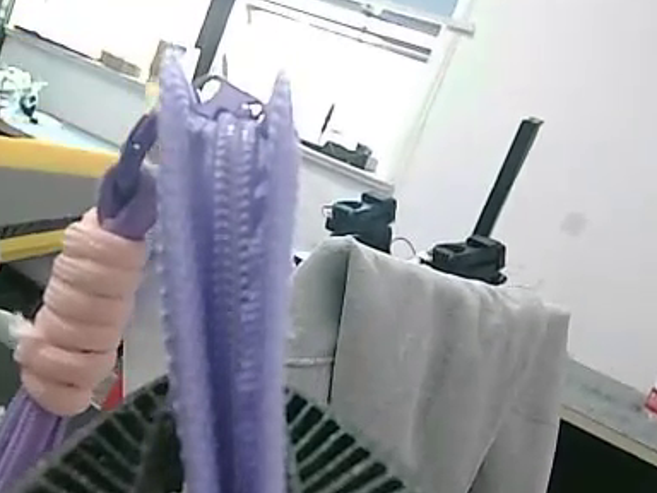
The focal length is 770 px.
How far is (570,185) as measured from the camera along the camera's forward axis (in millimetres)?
1900

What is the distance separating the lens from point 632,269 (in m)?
1.810

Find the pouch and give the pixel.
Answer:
[223, 245]

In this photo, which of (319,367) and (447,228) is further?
(447,228)

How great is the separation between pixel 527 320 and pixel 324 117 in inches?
65.47

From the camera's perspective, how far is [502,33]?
2.027 metres

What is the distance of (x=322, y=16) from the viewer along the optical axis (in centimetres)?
237.4

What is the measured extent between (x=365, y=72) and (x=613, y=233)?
33.85 inches

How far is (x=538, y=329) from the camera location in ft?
2.609

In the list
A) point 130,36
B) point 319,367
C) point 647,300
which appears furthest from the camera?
point 130,36

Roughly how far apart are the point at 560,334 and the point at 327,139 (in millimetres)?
1570

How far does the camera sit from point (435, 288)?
680 millimetres

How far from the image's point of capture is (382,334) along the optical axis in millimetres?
649

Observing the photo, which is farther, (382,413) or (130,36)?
(130,36)

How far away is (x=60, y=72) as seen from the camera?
2.859 meters

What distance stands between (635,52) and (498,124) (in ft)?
1.127

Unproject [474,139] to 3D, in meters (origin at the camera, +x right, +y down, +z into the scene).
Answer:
(0.376, -0.276, 2.028)

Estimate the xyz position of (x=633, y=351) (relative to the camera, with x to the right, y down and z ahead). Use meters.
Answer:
(0.684, 0.237, 1.798)
